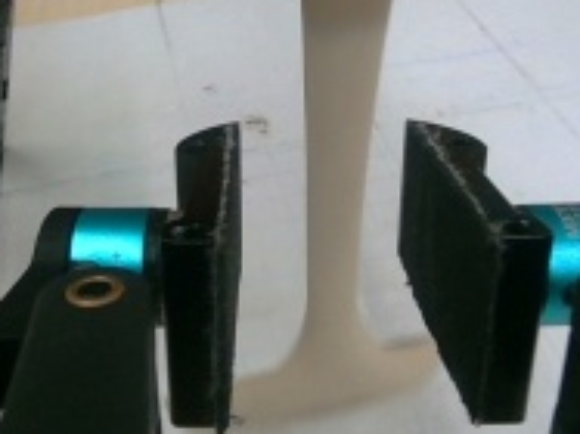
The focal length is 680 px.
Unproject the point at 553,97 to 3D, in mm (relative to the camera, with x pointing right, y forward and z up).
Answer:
(190, 491, 87)

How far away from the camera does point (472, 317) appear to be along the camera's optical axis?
0.278ft

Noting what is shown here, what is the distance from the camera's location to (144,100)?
18.73 inches

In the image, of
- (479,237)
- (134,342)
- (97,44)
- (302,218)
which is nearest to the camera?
(134,342)

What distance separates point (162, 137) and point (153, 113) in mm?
29

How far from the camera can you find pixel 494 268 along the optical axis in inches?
3.07

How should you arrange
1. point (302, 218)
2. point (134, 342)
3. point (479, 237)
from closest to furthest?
point (134, 342) → point (479, 237) → point (302, 218)

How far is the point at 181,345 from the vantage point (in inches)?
3.24

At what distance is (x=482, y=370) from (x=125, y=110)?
42.0 cm

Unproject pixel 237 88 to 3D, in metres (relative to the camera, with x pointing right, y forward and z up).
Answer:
(-0.039, 0.488, 0.095)

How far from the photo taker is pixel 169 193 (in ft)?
1.356

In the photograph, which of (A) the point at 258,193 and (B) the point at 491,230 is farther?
(A) the point at 258,193

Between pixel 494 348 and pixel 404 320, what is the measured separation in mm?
280

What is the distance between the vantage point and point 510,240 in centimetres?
7.7

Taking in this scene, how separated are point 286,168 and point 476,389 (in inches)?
13.78

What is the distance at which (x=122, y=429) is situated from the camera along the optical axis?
5.3 cm

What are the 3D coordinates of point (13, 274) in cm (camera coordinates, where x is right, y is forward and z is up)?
(-15.2, 36.7, -3.1)

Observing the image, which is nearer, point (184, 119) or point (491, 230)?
point (491, 230)

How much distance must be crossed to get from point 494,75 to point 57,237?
18.73 inches

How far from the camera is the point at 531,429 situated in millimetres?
320

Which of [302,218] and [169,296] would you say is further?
[302,218]

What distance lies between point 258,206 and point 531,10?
32.9 centimetres

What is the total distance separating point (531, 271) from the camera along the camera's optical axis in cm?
7.8
